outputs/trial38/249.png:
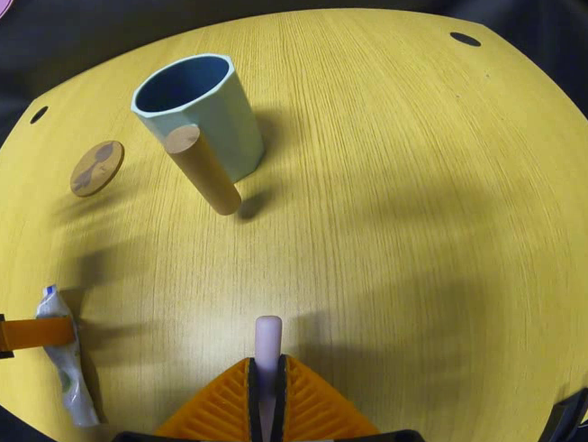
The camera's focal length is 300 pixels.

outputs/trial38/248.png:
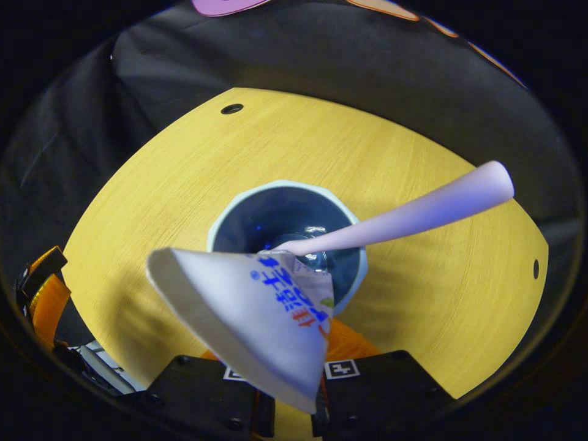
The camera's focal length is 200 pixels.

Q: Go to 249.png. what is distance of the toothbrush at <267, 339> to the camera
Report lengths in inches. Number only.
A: 5.1
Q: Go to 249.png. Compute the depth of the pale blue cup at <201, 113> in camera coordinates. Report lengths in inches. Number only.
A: 6.1
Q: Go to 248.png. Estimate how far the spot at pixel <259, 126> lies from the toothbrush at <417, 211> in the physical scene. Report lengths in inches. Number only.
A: 14.1
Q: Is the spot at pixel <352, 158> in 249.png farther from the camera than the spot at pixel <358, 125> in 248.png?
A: No
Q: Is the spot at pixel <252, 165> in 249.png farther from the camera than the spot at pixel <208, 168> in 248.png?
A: No
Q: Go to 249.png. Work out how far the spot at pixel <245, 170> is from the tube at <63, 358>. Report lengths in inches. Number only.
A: 9.9
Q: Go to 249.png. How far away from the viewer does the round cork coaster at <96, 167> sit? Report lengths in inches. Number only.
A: 10.9
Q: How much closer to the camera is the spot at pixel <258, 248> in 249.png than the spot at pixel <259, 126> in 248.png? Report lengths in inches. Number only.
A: 4.8
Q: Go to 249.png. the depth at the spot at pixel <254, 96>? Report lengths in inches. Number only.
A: 11.2
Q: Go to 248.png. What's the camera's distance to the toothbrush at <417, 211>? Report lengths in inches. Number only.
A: 1.9
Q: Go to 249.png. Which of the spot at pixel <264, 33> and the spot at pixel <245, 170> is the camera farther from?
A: spot at pixel <264, 33>
